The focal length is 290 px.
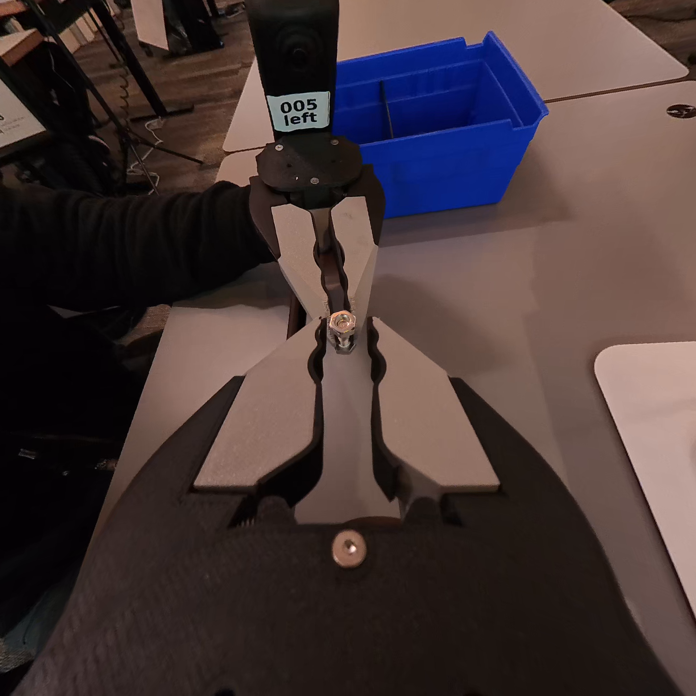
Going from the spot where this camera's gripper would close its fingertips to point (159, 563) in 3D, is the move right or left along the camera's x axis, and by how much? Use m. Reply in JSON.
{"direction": "left", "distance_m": 0.032}

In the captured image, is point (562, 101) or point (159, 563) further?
point (562, 101)

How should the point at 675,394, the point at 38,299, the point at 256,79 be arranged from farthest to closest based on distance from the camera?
the point at 256,79, the point at 38,299, the point at 675,394

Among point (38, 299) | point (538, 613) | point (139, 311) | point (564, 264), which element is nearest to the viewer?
point (538, 613)

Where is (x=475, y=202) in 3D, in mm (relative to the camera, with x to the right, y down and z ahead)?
(160, -184, 368)

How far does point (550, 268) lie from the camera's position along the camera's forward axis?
0.32 m

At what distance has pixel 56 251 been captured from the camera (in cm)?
32.5

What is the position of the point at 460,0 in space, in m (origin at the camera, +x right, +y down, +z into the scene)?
(0.271, -0.840, 0.706)

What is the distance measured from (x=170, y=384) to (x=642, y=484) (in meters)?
0.43

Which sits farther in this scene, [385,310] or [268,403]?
[385,310]

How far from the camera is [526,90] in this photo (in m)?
0.31

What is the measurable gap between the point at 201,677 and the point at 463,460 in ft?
0.19

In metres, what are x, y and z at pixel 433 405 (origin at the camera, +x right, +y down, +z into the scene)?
(0.025, 0.017, 0.084)

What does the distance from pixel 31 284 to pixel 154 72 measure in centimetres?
404.2

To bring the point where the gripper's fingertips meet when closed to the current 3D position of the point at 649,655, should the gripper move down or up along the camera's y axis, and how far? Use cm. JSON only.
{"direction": "down", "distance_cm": 5.9}

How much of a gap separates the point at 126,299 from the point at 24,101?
1.631 ft

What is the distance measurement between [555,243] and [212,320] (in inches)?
16.07

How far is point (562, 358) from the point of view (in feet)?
0.89

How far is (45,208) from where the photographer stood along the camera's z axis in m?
0.32

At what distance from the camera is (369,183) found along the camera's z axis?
20.4 centimetres

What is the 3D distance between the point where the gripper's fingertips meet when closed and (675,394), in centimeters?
28.8

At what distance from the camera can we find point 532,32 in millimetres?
575

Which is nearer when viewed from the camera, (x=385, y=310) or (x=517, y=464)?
(x=517, y=464)

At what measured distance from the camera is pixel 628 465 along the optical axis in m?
0.22

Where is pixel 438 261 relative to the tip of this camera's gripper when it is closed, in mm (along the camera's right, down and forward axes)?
(107, -88, 191)

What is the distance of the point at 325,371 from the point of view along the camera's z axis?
29.9 centimetres

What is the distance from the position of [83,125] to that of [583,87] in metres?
2.54
